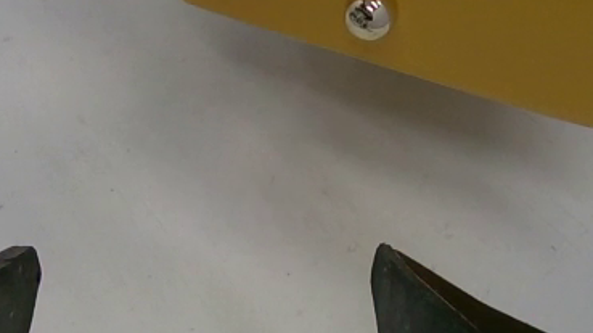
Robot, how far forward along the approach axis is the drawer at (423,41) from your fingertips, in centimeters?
14.8cm
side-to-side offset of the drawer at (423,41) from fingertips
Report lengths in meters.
0.091m to the right
